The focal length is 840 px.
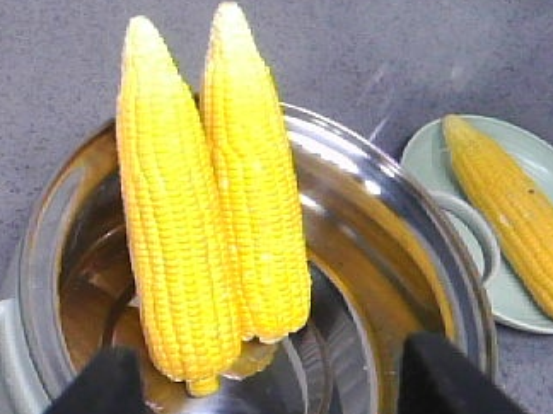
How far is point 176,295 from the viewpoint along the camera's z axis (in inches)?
16.22

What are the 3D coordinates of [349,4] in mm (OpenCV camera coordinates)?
(69, -193, 801)

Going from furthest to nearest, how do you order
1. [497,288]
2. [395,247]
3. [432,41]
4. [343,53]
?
[432,41] → [343,53] → [497,288] → [395,247]

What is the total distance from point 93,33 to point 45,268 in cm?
33.1

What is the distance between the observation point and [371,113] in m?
0.722

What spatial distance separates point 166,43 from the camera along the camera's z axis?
2.236ft

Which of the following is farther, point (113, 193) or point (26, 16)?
point (26, 16)

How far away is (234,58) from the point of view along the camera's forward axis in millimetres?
422

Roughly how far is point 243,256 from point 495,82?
1.500ft

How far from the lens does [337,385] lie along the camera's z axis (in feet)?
1.590

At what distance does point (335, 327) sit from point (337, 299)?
0.017 meters

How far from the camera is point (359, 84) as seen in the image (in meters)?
0.737

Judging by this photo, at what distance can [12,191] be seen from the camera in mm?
547

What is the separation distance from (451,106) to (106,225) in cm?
42.0

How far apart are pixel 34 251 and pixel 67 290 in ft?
0.168

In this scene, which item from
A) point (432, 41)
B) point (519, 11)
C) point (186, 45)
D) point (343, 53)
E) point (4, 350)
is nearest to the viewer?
point (4, 350)

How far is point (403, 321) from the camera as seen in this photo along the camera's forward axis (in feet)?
1.559

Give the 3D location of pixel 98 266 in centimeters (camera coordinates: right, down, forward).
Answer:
(-9.4, 3.2, 44.8)

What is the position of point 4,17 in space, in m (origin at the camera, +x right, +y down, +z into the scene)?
(-0.204, -0.142, 0.632)

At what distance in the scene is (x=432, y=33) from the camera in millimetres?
821

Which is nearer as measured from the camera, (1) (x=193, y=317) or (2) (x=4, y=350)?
(2) (x=4, y=350)

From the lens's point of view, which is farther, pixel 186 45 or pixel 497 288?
pixel 186 45

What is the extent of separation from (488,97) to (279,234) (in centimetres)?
41.4
